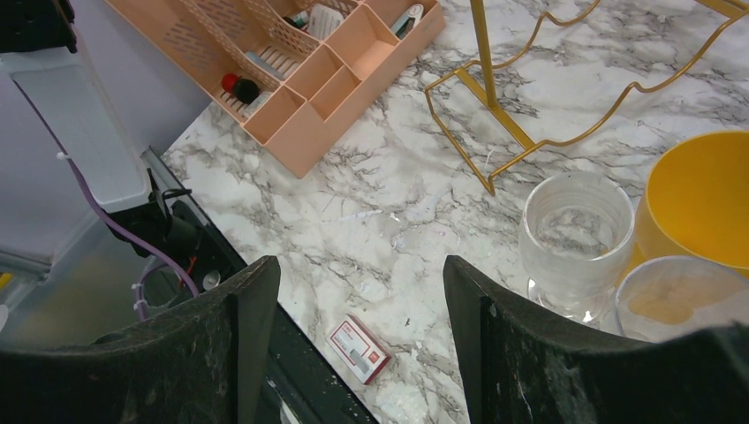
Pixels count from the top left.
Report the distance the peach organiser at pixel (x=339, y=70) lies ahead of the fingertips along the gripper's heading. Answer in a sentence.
For the fingertips to be even with the peach organiser at pixel (x=339, y=70), the arm must advance 41.6 centimetres.
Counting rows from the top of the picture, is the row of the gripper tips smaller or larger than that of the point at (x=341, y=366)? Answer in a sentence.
The row number is smaller for the gripper tips.
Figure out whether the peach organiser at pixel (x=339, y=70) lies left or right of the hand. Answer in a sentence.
Aligning the TCP with the peach organiser at pixel (x=339, y=70) requires a shift to the left.
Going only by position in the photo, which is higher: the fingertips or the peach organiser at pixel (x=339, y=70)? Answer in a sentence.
The peach organiser at pixel (x=339, y=70) is higher in the photo.
